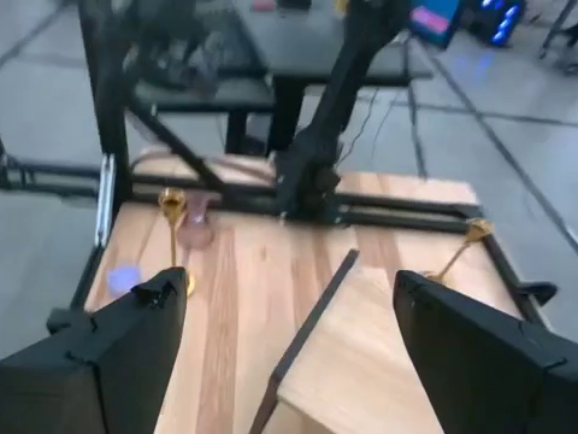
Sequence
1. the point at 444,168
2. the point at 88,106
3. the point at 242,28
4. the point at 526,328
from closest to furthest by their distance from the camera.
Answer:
the point at 526,328, the point at 242,28, the point at 88,106, the point at 444,168

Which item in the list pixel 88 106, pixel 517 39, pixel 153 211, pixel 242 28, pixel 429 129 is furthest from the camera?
pixel 517 39

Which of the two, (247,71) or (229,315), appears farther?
(247,71)

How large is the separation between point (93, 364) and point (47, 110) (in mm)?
2689

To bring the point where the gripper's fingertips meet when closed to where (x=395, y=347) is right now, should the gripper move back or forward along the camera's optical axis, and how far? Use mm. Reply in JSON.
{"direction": "forward", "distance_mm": 343}

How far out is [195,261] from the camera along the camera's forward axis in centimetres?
66.8

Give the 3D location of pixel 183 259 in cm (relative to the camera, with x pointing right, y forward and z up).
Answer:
(-18.4, 66.5, -7.4)

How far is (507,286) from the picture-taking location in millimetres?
756

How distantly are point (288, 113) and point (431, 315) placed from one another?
997 millimetres

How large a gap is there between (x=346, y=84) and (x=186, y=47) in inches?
11.67

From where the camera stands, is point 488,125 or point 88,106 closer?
point 88,106

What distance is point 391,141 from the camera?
2.833 metres

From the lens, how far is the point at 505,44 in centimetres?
486.5

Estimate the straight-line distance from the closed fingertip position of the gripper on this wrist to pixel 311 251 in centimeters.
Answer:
62.9

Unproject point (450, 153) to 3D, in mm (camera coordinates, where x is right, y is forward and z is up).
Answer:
(1128, 2855, 444)

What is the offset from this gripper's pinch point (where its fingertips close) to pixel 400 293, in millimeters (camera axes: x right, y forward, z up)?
(29, -4, -1)

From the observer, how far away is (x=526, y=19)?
512.3cm

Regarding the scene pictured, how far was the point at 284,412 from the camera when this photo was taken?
0.519 metres

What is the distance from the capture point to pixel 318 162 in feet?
2.310

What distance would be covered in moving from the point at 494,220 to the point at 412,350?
2577mm

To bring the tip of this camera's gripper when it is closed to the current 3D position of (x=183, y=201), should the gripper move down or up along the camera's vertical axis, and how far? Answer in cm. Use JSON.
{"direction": "up", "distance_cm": 3.9}

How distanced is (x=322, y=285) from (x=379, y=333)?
228 millimetres

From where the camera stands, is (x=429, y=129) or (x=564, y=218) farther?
(x=429, y=129)

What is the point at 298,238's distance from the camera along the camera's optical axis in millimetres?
755

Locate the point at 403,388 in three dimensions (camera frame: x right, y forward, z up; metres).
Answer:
(0.119, 0.418, -0.179)

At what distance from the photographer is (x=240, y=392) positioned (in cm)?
52.5

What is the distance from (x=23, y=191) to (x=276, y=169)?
0.515m
